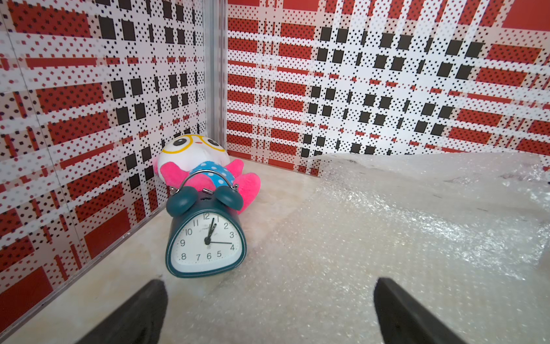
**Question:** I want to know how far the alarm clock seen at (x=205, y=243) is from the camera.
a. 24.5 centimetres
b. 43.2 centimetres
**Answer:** a

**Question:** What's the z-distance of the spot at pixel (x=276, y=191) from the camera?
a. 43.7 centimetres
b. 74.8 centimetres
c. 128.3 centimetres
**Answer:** a

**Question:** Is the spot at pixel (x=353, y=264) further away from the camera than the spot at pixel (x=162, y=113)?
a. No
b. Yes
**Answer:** a

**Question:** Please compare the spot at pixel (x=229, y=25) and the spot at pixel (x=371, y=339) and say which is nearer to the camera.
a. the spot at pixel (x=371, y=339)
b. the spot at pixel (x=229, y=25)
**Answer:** a

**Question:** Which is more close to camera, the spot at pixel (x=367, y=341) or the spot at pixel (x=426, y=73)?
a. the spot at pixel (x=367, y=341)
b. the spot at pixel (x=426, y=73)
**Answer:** a

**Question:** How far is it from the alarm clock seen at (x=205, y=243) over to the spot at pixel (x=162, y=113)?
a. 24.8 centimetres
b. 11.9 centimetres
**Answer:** a

